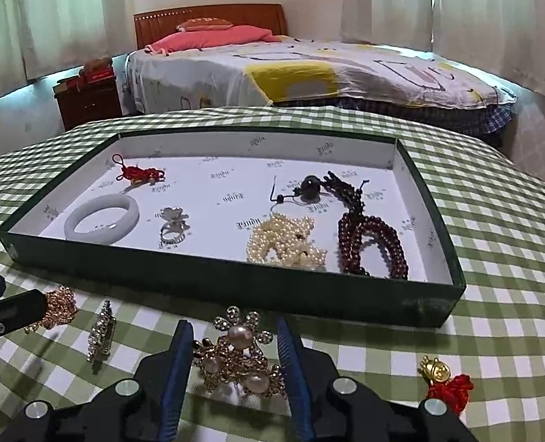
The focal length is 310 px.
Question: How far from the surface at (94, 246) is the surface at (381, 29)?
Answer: Best guess: 209.9cm.

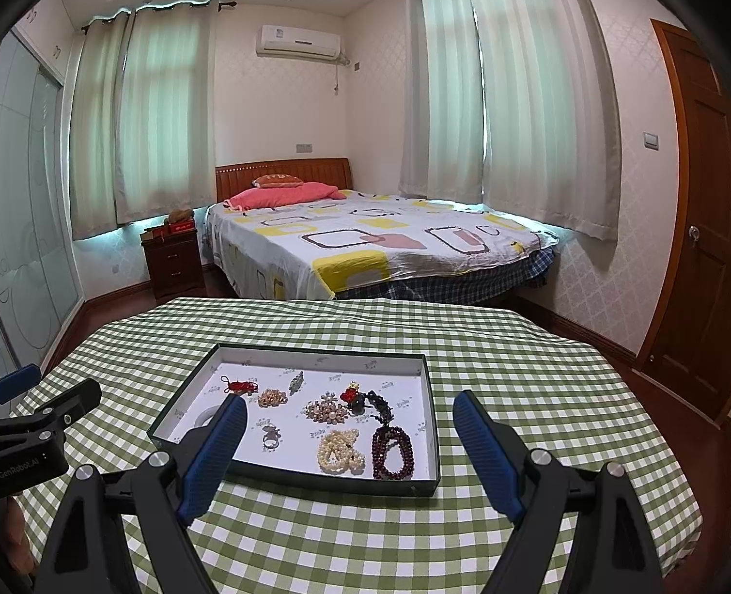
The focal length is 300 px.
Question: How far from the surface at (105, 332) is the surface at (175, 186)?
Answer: Best guess: 202.7cm.

